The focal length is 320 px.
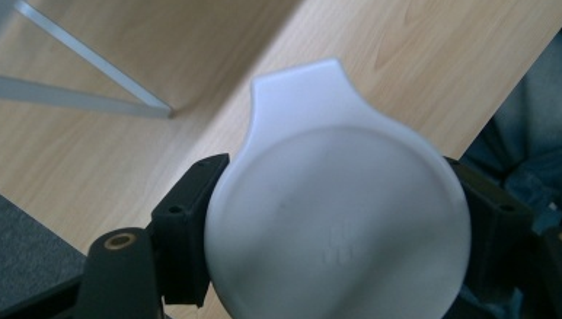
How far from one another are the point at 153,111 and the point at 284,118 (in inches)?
10.73

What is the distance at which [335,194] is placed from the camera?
0.246 feet

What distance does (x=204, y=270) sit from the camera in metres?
0.079

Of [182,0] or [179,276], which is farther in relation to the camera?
[182,0]

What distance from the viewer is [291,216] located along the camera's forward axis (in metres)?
0.075

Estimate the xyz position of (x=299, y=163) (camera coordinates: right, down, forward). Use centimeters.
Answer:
(0.4, 0.1, 7.6)

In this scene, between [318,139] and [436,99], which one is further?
[436,99]

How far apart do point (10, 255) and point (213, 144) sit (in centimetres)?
106.7

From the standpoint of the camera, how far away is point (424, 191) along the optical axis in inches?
2.89

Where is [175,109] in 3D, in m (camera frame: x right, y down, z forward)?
(-0.115, -0.054, 0.349)

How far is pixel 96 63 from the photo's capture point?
0.351 metres

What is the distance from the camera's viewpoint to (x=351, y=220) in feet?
0.244

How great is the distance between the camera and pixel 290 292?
0.074 m

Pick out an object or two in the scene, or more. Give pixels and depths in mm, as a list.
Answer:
- cup [332, 222]: 74 mm

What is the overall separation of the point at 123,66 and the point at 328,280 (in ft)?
1.165

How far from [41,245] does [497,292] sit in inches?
49.59

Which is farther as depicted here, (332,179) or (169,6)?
(169,6)

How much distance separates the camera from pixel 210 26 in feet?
1.122
